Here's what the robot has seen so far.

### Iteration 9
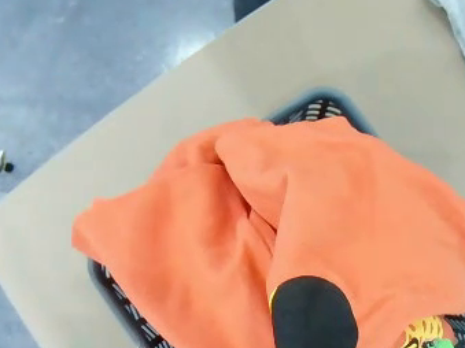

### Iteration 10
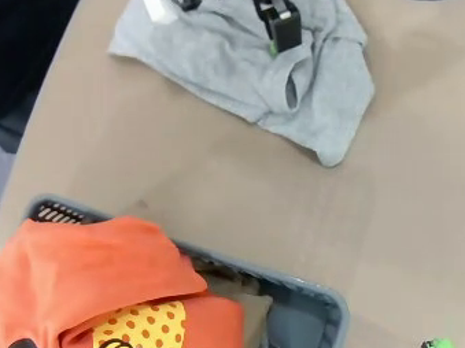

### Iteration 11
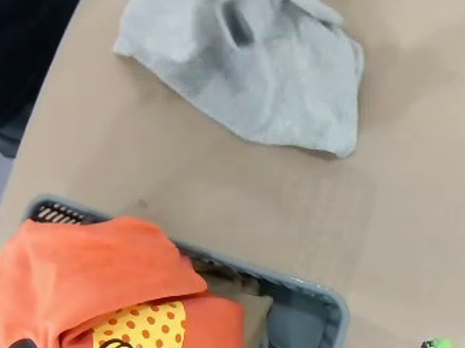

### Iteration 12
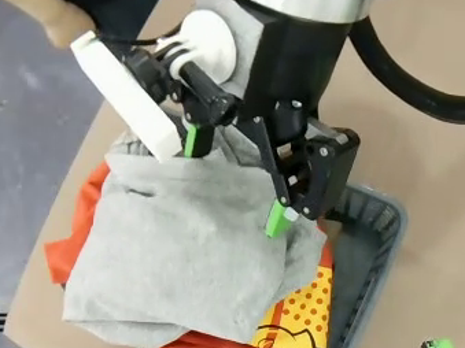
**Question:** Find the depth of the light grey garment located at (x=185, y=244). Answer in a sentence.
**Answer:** The estimated depth of the light grey garment located at (x=185, y=244) from the camera is 0.382 metres.

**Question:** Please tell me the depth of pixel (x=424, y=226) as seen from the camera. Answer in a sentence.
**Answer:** Relative to the camera, pixel (x=424, y=226) sits at a depth of 0.557 metres.

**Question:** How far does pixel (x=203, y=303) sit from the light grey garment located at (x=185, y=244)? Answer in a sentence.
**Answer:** Measured in 3D, the distance from the light grey garment located at (x=185, y=244) to pixel (x=203, y=303) is 0.049 metres.

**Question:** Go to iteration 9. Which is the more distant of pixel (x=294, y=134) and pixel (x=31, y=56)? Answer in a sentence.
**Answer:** For pixel (x=294, y=134) versus pixel (x=31, y=56), the deeper object is pixel (x=31, y=56).

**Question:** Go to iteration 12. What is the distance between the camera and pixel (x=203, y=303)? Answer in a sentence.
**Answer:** The z-distance from the camera to pixel (x=203, y=303) is 0.383 metres.

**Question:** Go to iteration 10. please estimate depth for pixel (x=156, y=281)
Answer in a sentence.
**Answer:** The range from the camera to pixel (x=156, y=281) is 0.335 metres.

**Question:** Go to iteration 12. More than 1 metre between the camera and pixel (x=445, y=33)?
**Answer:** No

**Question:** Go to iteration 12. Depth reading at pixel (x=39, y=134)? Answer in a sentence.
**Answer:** From the lens, pixel (x=39, y=134) is about 1.715 metres away.

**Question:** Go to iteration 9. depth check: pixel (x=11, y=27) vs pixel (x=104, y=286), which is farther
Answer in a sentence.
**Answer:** Of pixel (x=11, y=27) and pixel (x=104, y=286), the more distant from the viewpoint is pixel (x=11, y=27).

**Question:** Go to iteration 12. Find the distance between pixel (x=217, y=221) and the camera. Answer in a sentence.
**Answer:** Pixel (x=217, y=221) is at a depth of 0.380 metres.

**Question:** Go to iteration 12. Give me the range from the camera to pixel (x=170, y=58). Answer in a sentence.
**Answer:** The distance from the camera to pixel (x=170, y=58) comes out to 0.243 metres.

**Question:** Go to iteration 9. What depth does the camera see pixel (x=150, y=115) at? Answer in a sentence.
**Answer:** The image puts pixel (x=150, y=115) at a depth of 0.482 metres.

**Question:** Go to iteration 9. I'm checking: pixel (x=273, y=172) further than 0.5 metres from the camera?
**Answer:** No

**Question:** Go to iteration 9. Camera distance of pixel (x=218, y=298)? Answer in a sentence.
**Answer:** Seen from the camera, pixel (x=218, y=298) lies at a depth of 0.273 metres.

